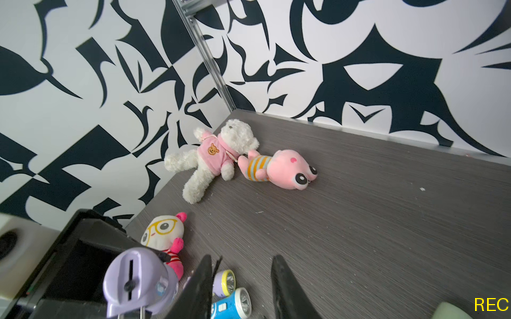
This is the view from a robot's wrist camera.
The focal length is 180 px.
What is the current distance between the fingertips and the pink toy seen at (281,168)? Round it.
0.35 m
